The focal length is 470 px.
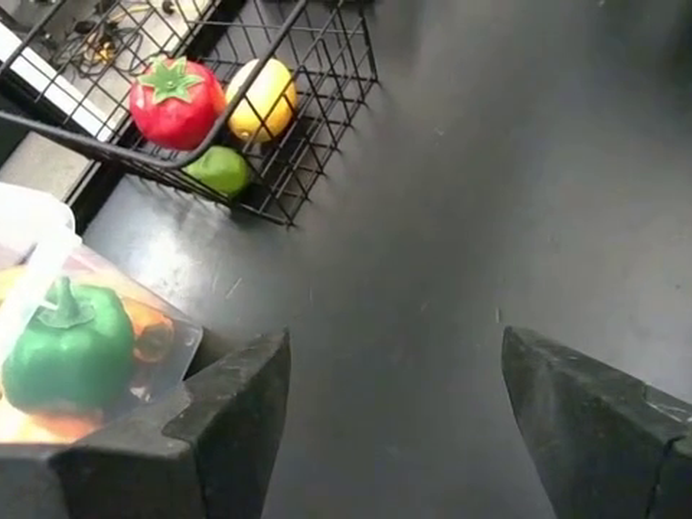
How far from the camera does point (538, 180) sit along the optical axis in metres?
0.313

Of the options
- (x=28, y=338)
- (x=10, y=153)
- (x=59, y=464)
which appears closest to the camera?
(x=59, y=464)

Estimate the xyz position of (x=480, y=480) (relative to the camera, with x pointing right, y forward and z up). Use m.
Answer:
(0.073, 0.247, -0.119)

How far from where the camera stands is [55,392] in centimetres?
25.8

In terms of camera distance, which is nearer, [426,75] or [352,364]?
[352,364]

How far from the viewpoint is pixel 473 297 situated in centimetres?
29.3

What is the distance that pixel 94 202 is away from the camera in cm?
48.4

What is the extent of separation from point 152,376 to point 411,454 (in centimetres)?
18.1

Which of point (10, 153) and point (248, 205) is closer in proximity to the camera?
point (248, 205)

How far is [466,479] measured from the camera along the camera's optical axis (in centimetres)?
25.0

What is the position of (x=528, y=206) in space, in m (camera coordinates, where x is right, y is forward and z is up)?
(0.121, 0.307, 0.035)

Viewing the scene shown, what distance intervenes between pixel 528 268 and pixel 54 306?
0.273 meters

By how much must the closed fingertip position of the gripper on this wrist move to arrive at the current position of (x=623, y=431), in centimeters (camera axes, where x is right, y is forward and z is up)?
(2.6, -4.6, -0.4)

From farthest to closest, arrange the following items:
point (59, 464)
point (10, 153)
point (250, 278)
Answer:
point (10, 153)
point (250, 278)
point (59, 464)

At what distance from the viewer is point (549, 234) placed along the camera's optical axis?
0.962 ft

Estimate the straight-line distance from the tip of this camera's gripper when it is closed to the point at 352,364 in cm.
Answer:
20.1

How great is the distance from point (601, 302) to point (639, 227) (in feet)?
0.176

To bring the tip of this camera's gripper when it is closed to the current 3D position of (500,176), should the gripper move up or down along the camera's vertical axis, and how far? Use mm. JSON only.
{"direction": "up", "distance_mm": 78}

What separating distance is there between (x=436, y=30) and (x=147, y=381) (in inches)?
14.61

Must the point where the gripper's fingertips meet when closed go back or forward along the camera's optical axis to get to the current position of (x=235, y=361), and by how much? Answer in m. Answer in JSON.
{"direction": "back", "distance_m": 0.025}

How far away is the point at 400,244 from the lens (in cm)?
33.0

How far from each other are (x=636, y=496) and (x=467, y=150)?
1.017 feet

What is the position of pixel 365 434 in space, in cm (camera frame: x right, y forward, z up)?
(1.2, 28.0, -10.6)

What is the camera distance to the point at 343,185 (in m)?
0.374

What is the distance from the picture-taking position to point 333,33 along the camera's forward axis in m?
0.465

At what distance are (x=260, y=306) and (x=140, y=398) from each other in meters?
0.101
